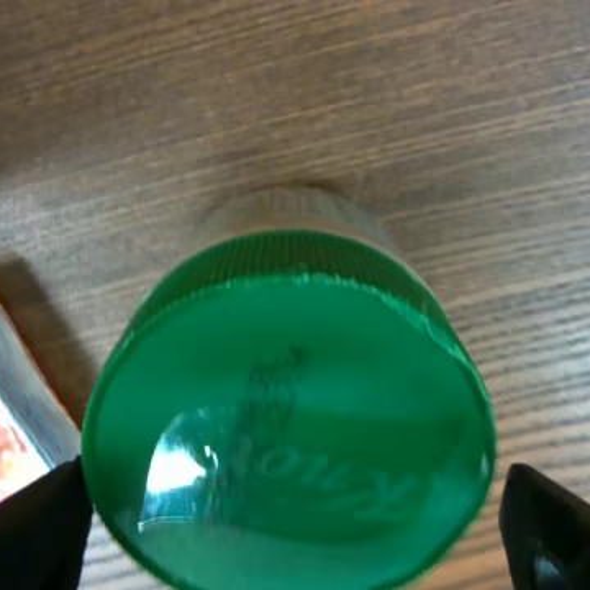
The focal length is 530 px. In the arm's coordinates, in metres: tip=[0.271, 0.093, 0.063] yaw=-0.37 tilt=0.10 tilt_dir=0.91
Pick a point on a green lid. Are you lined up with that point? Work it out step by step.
Green lid: pixel (289, 426)
Spot straight below the gripper: (295, 489)
Error right in the picture ≈ -0.001 m
Error up in the picture ≈ 0.016 m
Picture right, in the arm's axes = (cos(yaw), sin(yaw)) = (cos(-0.37), sin(-0.37)) = (0.932, -0.362)
Picture up, in the arm's axes = (-sin(yaw), cos(yaw)) = (0.362, 0.932)
Move = error right × picture right + error up × picture up = -0.001 × (0.932, -0.362) + 0.016 × (0.362, 0.932) = (0.005, 0.015) m
New position = tip + move = (0.271, 0.093) + (0.005, 0.015) = (0.276, 0.108) m
Length of the move = √(0.005² + 0.015²) = 0.016 m
Lined up (within 0.02 m)? 0.016 < 0.02, so yes
